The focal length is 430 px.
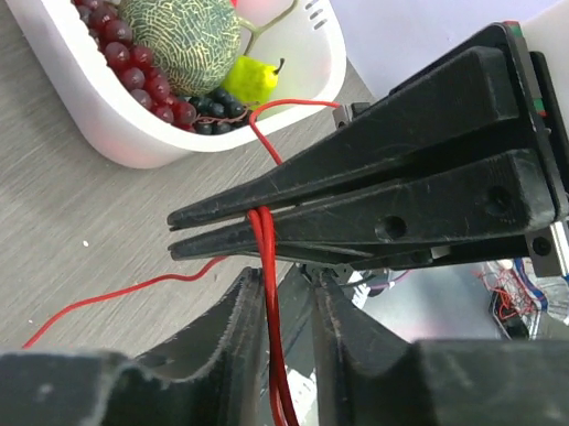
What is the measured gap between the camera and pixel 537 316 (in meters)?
0.930

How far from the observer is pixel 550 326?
0.987 metres

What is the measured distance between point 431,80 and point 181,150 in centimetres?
27.1

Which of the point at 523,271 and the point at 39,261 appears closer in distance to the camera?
the point at 39,261

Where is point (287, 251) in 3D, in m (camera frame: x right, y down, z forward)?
(0.001, 0.016, 0.178)

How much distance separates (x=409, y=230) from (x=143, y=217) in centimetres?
36.5

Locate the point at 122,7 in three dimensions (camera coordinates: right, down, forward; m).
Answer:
(-0.147, -0.188, 0.399)

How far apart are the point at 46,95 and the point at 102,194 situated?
105mm

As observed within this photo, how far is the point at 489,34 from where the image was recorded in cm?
12.0

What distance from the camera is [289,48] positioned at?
49.9 cm

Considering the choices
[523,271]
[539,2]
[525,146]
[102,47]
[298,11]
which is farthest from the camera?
[523,271]

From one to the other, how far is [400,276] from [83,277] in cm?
45.1

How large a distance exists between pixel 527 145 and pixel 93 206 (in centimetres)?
39.3

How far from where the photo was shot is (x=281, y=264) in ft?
1.780

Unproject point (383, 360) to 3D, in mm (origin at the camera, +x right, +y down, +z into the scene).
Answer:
(16, 24, 69)

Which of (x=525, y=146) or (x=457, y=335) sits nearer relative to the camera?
(x=525, y=146)

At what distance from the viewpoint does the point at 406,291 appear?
0.682 m

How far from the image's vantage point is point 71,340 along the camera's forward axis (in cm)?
38.2

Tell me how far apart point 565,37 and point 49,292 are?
404 mm

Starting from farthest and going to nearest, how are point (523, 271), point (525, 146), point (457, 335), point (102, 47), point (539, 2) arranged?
point (523, 271) → point (457, 335) → point (539, 2) → point (102, 47) → point (525, 146)

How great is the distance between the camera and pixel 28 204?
38.5cm

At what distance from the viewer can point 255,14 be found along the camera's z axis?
20.25 inches

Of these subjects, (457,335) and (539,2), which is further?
(457,335)
